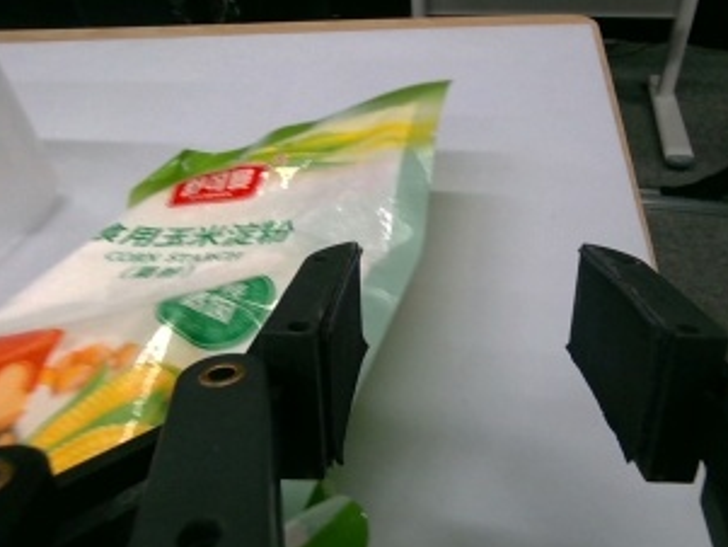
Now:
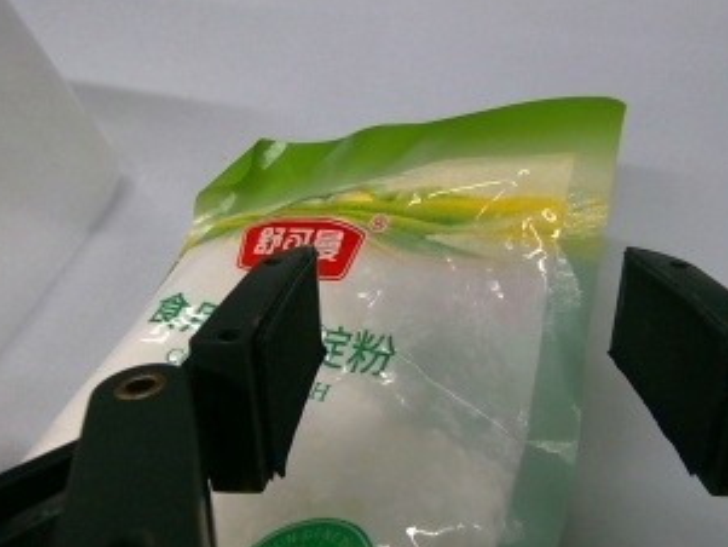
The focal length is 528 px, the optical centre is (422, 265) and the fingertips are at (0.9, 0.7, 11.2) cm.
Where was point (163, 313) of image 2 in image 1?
[104, 234]
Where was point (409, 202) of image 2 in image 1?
[303, 142]
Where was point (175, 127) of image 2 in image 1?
[109, 160]
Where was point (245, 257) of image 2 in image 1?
[175, 200]
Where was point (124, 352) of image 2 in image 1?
[69, 260]
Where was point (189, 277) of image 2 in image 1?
[130, 215]
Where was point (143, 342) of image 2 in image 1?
[87, 250]
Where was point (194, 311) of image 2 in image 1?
[131, 231]
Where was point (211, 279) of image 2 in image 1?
[148, 215]
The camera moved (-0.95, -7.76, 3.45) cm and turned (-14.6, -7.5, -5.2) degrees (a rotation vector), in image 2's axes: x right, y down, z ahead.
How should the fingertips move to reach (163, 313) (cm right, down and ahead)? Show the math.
Match in image 1: (104, 234)
Lens distortion: small
Corrected for the turn = (104, 234) rotated by (14.6, 7.5, 5.2) degrees = (188, 75)
Shift in y = 75 − 313 = -238 px
Pixels from centre = 75 − 265 = -190 px
Depth = (focal length × move down − pixels from centre × move ahead) / shift = (528 × (-7.76) − (-190) × 3.45) / (-238) = (-4097.28 − (-655.5)) / (-238) = -3441.78 / (-238) = 14.5 cm
Right of the camera = (x − centre x) × depth / focal length = (163 − 422) × 14.5 / 528 = -7.1 cm
Down from the camera = (y − centre y) × depth / focal length = (313 − 265) × 14.5 / 528 = 1.3 cm
Offset = (right, down, depth) − fingertips = (-7.1, 1.3, 14.5) − (0.9, 0.7, 11.2) = (-8.0, 0.6, 3.3) cm
Is that point where the fingertips would close? no
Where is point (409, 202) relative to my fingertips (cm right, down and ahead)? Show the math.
Match in image 1: (303, 142)
Lens distortion: small
Corrected for the turn = (303, 142) rotated by (14.6, 7.5, 5.2) degrees = (385, -16)
Shift in y = -16 − 202 = -218 px
Pixels from centre = -16 − 265 = -281 px
Depth = (focal length × move down − pixels from centre × move ahead) / shift = (528 × (-7.76) − (-281) × 3.45) / (-218) = (-4097.28 − (-969.45)) / (-218) = -3127.83 / (-218) = 14.3 cm
Right of the camera = (x − centre x) × depth / focal length = (409 − 422) × 14.3 / 528 = -0.4 cm
Down from the camera = (y − centre y) × depth / focal length = (202 − 265) × 14.3 / 528 = -1.7 cm
Offset = (right, down, depth) − fingertips = (-0.4, -1.7, 14.3) − (0.9, 0.7, 11.2) = (-1.3, -2.4, 3.1) cm
Is that point where the fingertips would close? no
